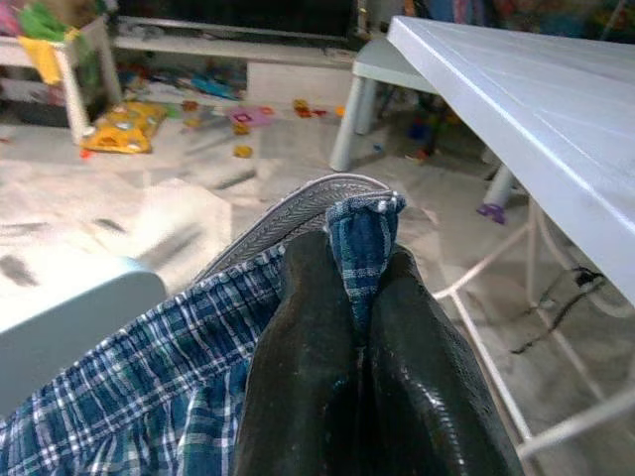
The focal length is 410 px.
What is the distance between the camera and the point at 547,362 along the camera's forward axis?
1044 millimetres

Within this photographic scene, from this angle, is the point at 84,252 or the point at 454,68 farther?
the point at 84,252

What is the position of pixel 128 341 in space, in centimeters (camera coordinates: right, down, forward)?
(-5.5, 2.9, 11.5)

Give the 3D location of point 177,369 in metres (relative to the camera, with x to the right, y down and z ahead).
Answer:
(-0.041, 0.037, 0.115)

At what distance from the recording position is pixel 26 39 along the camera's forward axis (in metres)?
1.19

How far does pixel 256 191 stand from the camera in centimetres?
137.7

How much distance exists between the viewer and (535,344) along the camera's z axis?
1086 mm

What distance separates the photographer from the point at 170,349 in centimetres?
11.4

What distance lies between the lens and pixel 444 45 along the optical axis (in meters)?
0.66

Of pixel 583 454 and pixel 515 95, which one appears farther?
pixel 583 454

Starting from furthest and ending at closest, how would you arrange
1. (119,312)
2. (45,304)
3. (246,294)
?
(119,312), (45,304), (246,294)

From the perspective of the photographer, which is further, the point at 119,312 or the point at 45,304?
the point at 119,312

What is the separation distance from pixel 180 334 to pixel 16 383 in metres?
0.22

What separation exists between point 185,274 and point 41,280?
0.33m

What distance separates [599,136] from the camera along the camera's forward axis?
1.386 ft

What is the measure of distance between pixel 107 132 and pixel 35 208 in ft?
1.29

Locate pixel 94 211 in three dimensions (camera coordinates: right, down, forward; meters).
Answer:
(-0.663, -0.083, 1.169)

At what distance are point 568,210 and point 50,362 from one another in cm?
42.1

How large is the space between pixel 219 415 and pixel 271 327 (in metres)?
0.06

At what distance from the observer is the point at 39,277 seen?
3.173 ft

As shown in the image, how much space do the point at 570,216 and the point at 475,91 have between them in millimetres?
224

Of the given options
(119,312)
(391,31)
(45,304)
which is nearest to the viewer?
(45,304)

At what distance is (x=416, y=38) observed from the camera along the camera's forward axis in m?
0.69
